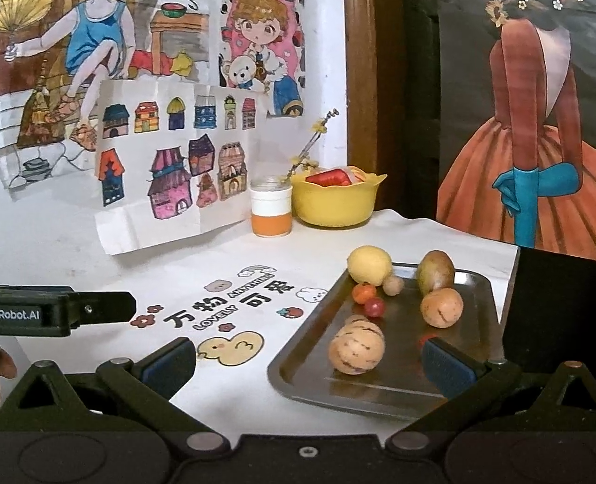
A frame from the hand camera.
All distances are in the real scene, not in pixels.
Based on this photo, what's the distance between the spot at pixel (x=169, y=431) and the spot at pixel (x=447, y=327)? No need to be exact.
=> Close to 34 centimeters.
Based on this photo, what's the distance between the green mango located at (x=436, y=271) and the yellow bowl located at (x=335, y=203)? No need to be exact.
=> Close to 30 centimeters.
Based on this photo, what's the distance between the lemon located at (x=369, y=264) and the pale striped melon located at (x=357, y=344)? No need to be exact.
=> Close to 18 centimeters.
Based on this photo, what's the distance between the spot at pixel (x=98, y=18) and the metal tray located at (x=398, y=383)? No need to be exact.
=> Close to 58 centimeters.
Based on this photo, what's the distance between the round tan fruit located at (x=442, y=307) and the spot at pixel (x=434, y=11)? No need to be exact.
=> Close to 88 centimeters.
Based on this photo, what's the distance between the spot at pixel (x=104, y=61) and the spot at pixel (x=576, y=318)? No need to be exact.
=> Close to 126 centimeters.
